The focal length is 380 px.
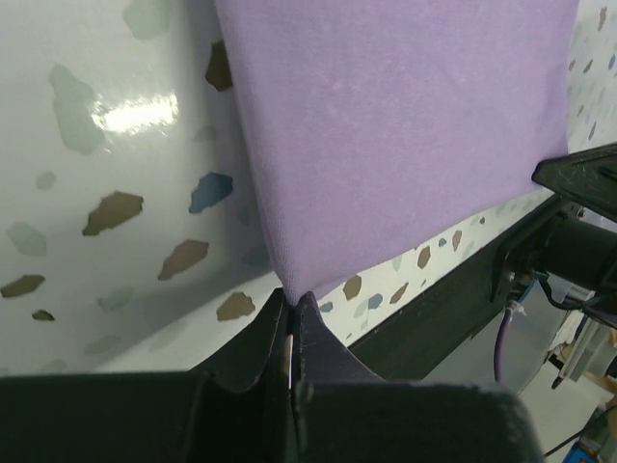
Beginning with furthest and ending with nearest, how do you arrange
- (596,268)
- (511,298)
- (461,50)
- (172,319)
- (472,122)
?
(511,298) > (596,268) > (472,122) > (461,50) > (172,319)

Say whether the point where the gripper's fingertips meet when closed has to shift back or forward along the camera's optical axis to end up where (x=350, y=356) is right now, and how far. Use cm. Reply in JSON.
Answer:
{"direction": "back", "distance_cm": 6.5}

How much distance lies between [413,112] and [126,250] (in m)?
0.130

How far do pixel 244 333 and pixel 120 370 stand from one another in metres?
0.073

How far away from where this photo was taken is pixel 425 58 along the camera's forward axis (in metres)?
0.163

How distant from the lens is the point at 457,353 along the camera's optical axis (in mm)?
391

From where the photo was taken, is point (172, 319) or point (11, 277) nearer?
point (11, 277)

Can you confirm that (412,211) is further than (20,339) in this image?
Yes

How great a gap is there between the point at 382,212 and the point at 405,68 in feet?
0.205

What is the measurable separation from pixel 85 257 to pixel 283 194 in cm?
6.6

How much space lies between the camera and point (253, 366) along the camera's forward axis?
0.250 ft

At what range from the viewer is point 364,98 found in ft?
0.486

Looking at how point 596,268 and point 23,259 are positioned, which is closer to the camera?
point 23,259

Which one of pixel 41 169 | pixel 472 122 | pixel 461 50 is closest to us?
pixel 41 169

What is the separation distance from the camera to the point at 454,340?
0.367m

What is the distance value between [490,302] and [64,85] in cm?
39.6

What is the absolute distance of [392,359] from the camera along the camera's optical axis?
0.954 ft

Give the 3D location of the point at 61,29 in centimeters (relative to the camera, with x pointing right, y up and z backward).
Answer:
(-6.0, 4.9, -8.9)

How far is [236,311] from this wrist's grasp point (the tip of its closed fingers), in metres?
0.033

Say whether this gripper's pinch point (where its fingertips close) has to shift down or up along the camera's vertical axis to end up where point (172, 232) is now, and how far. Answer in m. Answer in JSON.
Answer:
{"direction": "up", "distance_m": 0.025}

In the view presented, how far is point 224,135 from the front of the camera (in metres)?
0.127

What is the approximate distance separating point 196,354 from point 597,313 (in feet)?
1.235

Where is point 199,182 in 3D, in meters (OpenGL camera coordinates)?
(-0.040, 0.018, -0.129)

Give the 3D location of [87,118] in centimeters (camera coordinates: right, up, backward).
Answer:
(-6.1, 3.1, -9.9)

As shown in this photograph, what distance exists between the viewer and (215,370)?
0.073 meters

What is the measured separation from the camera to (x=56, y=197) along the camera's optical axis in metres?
0.102

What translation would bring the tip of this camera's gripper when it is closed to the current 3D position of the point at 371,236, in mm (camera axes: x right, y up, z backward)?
(35, 23, -27)
